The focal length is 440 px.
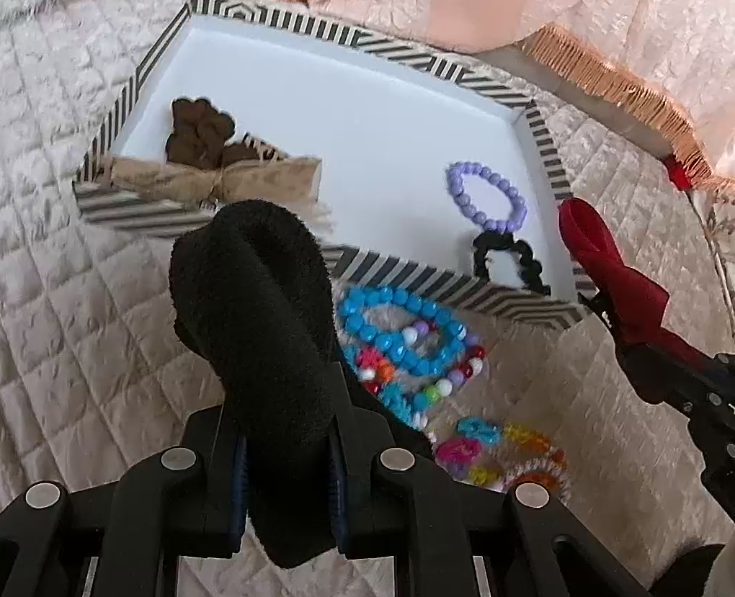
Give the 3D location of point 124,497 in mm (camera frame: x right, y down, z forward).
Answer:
(-39, 35, 62)

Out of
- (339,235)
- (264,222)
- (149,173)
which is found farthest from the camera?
(339,235)

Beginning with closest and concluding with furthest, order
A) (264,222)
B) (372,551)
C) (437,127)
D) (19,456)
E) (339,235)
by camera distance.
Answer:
1. (372,551)
2. (264,222)
3. (19,456)
4. (339,235)
5. (437,127)

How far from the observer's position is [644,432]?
0.293m

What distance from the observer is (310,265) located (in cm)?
10.8

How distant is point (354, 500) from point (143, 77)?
0.284 m

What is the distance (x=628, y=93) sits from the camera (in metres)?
0.463

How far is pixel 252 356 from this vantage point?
85 millimetres

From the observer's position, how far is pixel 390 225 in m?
0.284

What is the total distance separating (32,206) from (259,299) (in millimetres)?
214

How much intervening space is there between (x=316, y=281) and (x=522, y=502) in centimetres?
7.0

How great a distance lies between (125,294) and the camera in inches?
7.98

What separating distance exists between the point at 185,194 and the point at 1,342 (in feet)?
0.406

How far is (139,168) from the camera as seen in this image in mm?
193

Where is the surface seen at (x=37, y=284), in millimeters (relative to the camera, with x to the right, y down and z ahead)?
(-170, -5, 185)

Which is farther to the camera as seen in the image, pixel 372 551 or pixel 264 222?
pixel 264 222

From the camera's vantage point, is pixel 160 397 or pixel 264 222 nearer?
pixel 264 222

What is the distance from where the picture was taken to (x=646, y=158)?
546 millimetres

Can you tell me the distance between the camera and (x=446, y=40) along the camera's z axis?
43.4 centimetres

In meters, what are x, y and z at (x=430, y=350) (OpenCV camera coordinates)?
(0.036, 0.029, 0.250)

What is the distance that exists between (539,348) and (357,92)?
24.2cm

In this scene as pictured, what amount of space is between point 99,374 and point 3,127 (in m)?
0.201

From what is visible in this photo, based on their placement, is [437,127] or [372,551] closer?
[372,551]
